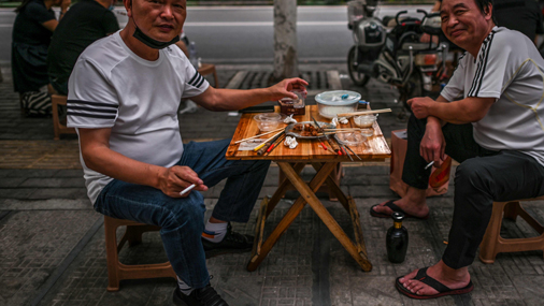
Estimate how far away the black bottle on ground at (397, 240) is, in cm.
256.4
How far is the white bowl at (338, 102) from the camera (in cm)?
273.2
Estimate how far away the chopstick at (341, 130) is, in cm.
243.9
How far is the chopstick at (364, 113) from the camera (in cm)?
260.5
